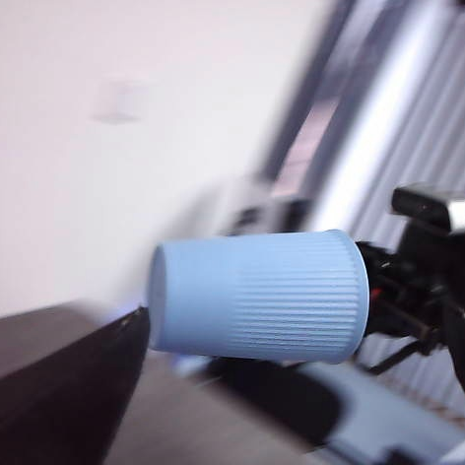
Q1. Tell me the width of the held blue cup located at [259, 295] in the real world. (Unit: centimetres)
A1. 7.1 cm

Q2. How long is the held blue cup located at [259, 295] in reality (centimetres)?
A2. 12.2 cm

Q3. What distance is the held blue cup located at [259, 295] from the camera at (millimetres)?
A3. 239 mm

